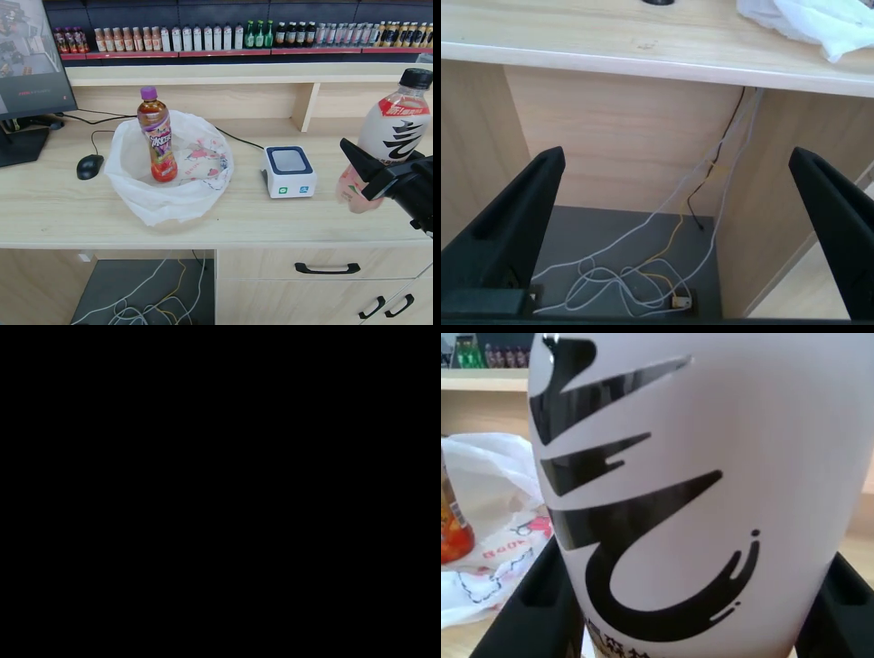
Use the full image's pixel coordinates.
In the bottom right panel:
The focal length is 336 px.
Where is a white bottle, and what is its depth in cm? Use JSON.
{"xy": [711, 497], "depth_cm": 5.6}
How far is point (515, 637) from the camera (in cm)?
7.1
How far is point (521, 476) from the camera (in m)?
0.496
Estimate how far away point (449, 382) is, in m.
0.559
